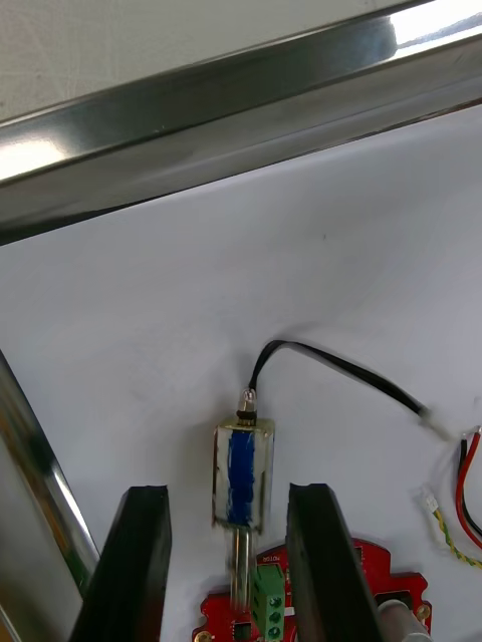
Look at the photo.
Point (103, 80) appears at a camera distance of 0.106 m.
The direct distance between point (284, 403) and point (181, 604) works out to 0.080 m.
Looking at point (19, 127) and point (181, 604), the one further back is point (181, 604).
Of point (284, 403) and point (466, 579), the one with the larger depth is point (466, 579).
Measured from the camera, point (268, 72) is 0.084 m away.
